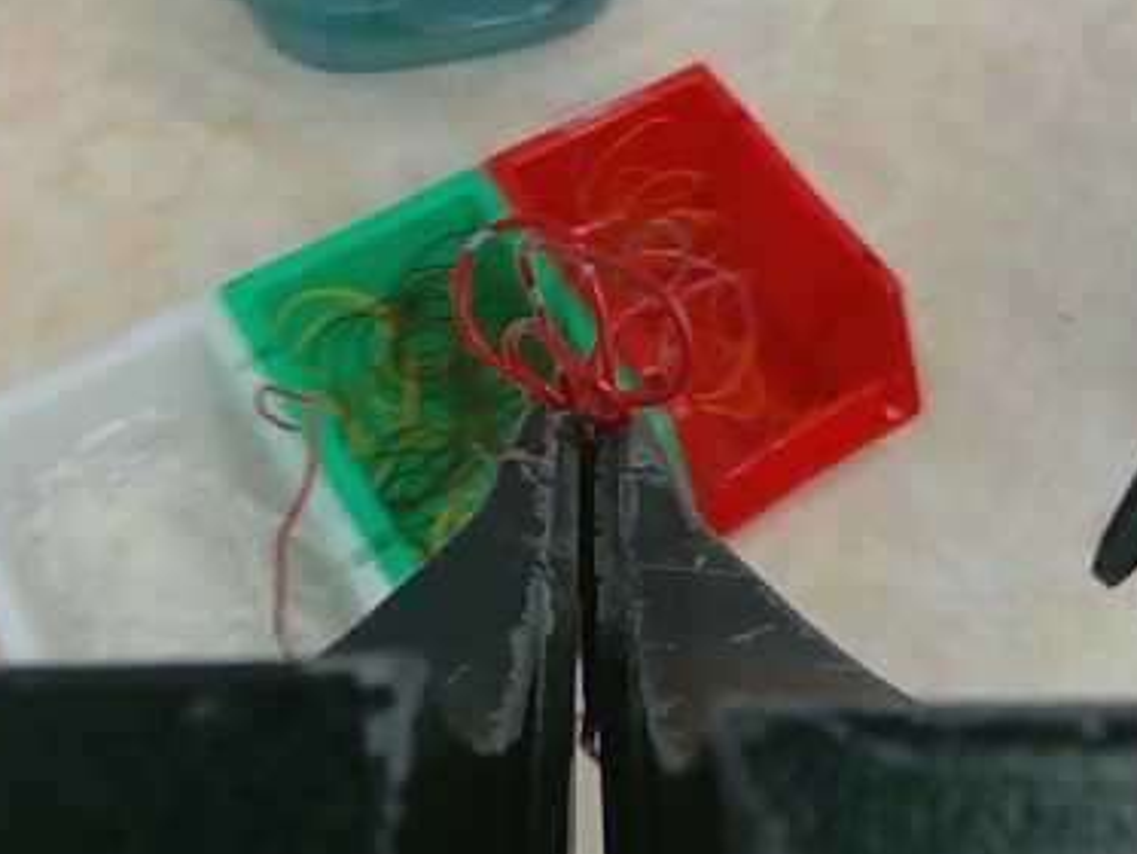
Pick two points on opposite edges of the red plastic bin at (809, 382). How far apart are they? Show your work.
Physical size ~ 18.2 cm
Edges: (615, 102), (840, 461)
Size in pixels = sqrt((840 - 615)**2 + (461 - 102)**2) = 424 px
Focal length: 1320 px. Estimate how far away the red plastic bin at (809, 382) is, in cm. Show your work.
Depth = focal length * physical size / size in pixels = 1320 * 18.2 / 424 = 56.7 cm
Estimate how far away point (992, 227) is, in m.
0.666
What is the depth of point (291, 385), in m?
0.494
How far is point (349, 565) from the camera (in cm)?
46.4
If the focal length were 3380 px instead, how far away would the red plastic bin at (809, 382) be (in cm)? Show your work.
Depth = focal length * physical size / size in pixels = 3380 * 18.2 / 424 = 145.1 cm
